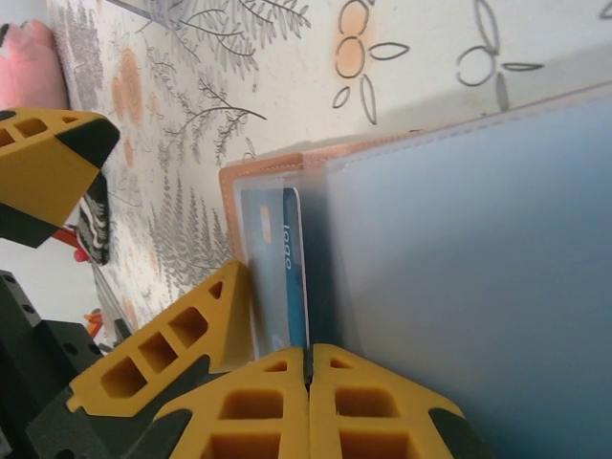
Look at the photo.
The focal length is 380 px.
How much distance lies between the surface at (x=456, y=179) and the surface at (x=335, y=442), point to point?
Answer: It's about 46mm.
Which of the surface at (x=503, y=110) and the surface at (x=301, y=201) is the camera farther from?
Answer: It would be the surface at (x=301, y=201).
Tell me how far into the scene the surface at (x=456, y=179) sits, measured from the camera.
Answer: Somewhere near 65mm.
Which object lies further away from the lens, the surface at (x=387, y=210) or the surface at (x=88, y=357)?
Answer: I'd go with the surface at (x=88, y=357).
